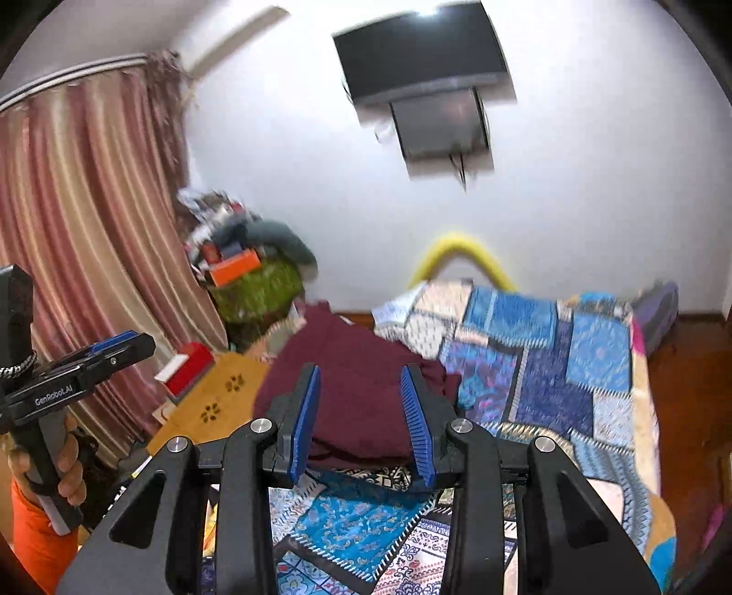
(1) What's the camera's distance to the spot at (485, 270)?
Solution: It's about 133.3 cm away.
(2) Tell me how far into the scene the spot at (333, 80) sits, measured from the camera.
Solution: About 109.6 cm from the camera.
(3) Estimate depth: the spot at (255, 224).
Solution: About 146.2 cm from the camera.
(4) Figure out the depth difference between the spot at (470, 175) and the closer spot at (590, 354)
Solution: By about 63.6 cm.
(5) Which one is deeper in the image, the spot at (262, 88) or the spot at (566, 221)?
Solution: It's the spot at (262, 88).
